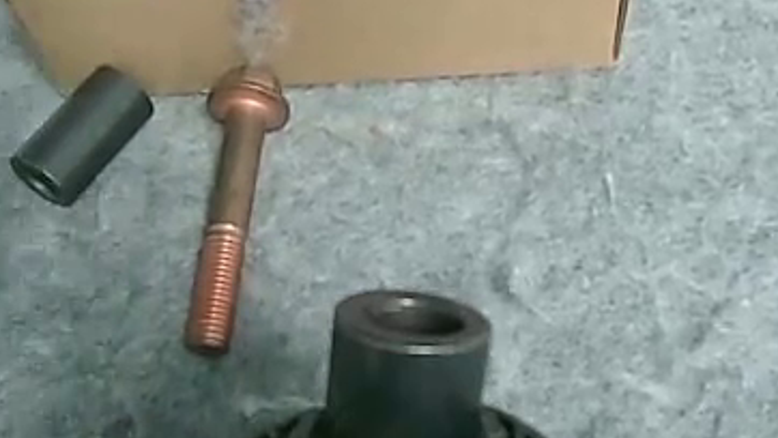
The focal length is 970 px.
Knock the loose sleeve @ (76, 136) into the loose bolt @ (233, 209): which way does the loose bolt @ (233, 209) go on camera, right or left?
right

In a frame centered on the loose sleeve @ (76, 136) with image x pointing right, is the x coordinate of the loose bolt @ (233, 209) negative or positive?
positive

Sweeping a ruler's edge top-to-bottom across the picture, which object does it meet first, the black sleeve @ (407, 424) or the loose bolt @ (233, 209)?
the loose bolt

